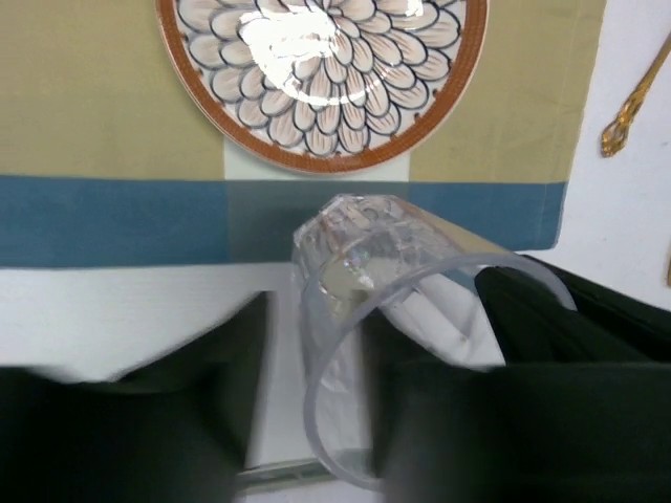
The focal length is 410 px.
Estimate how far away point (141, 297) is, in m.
0.306
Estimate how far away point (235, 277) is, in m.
0.318
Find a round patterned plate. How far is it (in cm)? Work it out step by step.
Pixel: (327, 86)
Endpoints: (186, 86), (464, 86)
Span in the image = 464 - 186 = 278 px
True span ~ 18.2 cm
Depth = focal length * true span / span in the image = 410 * 18.2 / 278 = 26.8 cm
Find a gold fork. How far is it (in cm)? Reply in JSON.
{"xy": [613, 136], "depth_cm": 35.4}
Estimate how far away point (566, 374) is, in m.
0.034
